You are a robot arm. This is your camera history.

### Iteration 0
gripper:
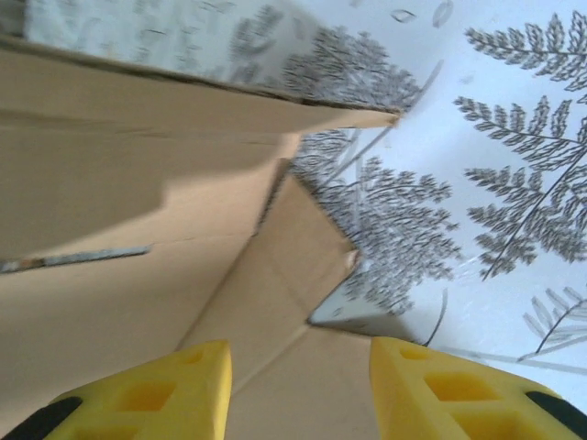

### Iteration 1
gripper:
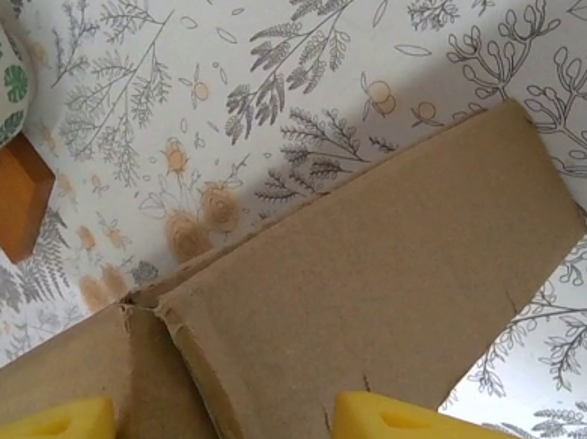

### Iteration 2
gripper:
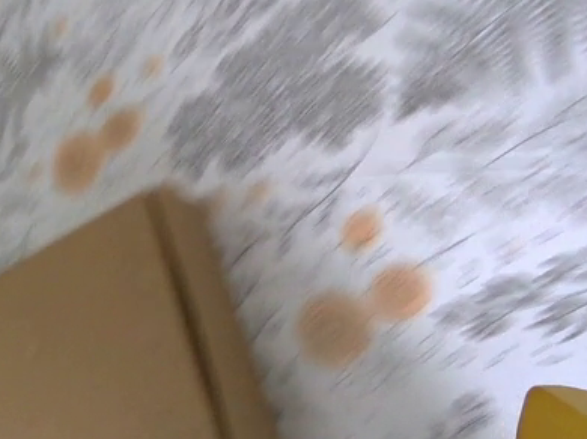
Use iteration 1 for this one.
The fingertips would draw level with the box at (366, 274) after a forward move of 4.0 cm.
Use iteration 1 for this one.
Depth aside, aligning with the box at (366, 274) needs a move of 3.1 cm right and 0.2 cm up.
